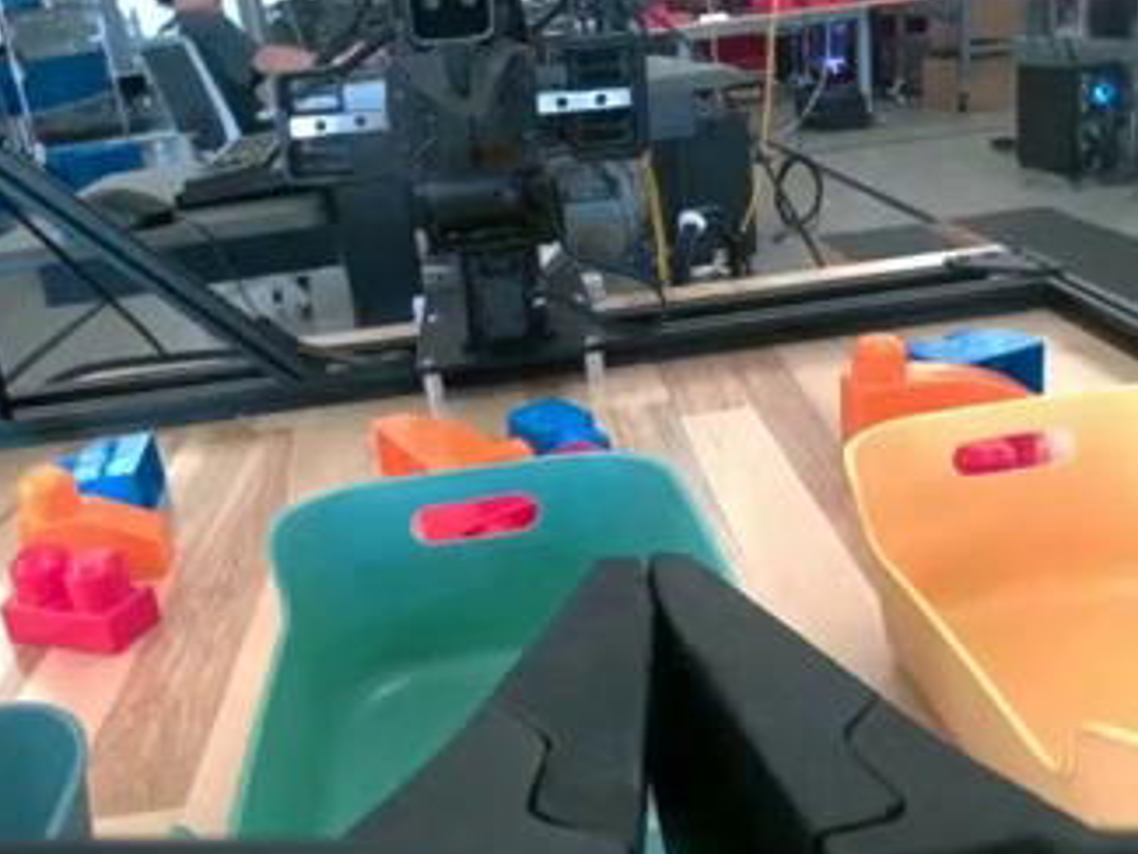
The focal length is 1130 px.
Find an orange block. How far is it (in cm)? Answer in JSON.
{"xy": [75, 523], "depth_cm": 53.1}
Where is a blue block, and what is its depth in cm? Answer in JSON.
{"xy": [1006, 351], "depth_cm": 60.9}
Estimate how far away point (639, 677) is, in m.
0.08
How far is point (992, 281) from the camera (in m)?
0.78
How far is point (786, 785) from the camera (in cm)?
6.2
